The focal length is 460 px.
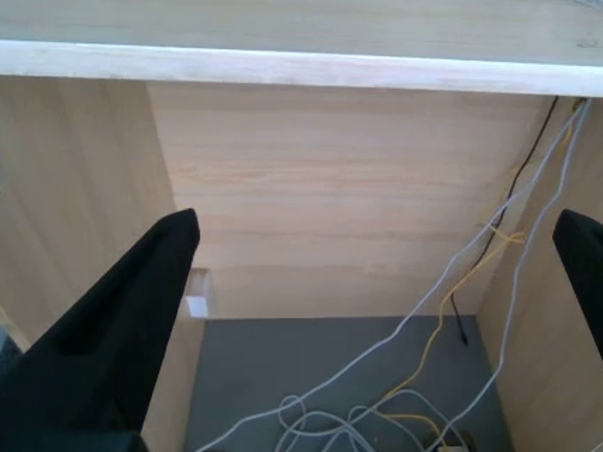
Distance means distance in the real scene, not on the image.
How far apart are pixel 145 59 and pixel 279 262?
86.8cm

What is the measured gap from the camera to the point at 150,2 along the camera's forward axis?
0.952 feet

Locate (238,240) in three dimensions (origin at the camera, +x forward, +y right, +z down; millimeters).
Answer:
(1038, -130, 31)

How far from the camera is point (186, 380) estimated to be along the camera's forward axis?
105.8 cm

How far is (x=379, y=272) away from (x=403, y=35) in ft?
2.94

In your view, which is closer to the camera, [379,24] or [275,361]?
[379,24]

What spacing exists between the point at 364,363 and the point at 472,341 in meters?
0.29

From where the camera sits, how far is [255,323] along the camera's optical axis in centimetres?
122.6

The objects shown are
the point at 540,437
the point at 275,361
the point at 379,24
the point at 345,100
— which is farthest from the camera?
the point at 275,361

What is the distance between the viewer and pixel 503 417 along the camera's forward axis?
1.05m

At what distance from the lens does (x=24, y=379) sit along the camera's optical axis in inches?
3.21

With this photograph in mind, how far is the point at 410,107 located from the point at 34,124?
1.846ft

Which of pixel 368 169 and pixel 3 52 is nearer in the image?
pixel 3 52

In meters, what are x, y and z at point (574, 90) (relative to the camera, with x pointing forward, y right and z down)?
(0.242, 0.146, -0.072)

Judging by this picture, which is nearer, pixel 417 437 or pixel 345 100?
pixel 345 100

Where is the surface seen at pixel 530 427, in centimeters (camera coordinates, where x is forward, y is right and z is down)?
(94.2, 48.2, 42.4)

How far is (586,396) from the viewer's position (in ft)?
2.51

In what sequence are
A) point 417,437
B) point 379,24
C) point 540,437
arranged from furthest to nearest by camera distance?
point 417,437
point 540,437
point 379,24

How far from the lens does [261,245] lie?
3.456ft

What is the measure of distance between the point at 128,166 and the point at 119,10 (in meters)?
0.47

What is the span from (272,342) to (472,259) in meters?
0.53

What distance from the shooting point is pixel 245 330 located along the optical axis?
47.73 inches

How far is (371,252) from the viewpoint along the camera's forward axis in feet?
3.52
